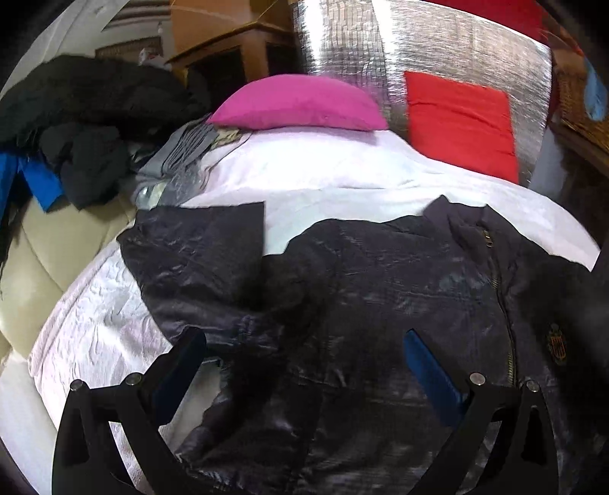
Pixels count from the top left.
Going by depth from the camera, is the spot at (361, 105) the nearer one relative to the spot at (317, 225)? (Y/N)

N

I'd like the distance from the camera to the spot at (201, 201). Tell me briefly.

Depth: 47.0 cm.

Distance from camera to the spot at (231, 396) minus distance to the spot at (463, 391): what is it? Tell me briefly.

8.2 cm, approximately.

